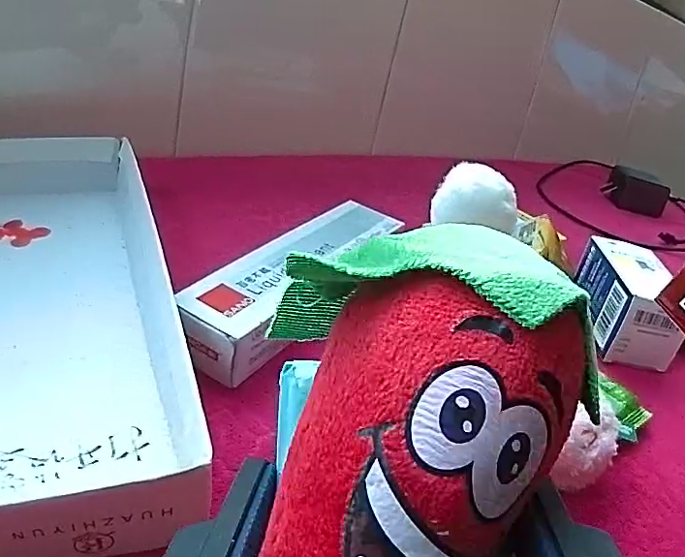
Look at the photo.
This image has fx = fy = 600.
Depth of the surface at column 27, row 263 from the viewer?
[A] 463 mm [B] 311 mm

B

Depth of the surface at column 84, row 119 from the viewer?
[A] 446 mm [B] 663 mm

A

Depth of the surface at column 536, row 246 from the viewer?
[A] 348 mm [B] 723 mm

A

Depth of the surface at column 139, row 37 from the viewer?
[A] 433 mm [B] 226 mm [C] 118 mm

A

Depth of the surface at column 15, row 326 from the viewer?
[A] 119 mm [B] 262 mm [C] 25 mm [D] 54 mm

B

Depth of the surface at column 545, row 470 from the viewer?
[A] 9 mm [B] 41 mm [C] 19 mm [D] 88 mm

D

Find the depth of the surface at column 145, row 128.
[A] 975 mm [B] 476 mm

B

